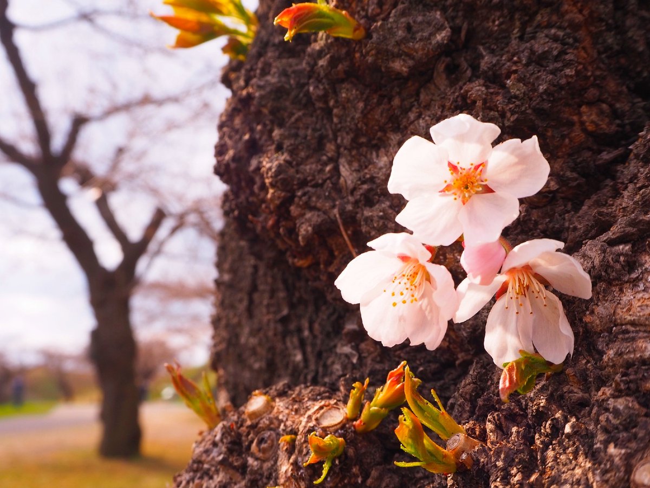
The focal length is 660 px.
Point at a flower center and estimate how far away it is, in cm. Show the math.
Location: (522, 289)
Edges: (497, 299), (543, 277)
Apparent size = √((543 - 497)² + (299 - 277)²) = 51 px
True size ≈ 1.1 cm
Distance = focal length · true size / apparent size = 660 · 1.1 / 51 = 14.2 cm
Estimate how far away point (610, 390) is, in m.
0.136
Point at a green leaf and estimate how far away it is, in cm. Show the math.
Location: (429, 409)
Edges: (404, 374), (452, 435)
Apparent size = √((452 - 404)² + (435 - 374)²) = 78 px
True size ≈ 1.8 cm
Distance = focal length · true size / apparent size = 660 · 1.8 / 78 = 15.2 cm
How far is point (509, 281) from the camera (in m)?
0.145
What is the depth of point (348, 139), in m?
0.195
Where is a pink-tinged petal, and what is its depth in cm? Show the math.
Location: (433, 218)
Edges: (399, 212), (460, 224)
Apparent size = √((460 - 399)² + (224 - 212)²) = 62 px
True size ≈ 1.4 cm
Distance = focal length · true size / apparent size = 660 · 1.4 / 62 = 14.9 cm
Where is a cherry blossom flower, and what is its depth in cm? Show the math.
Location: (465, 181)
Edges: (390, 192), (546, 162)
Apparent size = √((546 - 390)² + (192 - 162)²) = 159 px
True size ≈ 3.5 cm
Distance = focal length · true size / apparent size = 660 · 3.5 / 159 = 14.5 cm
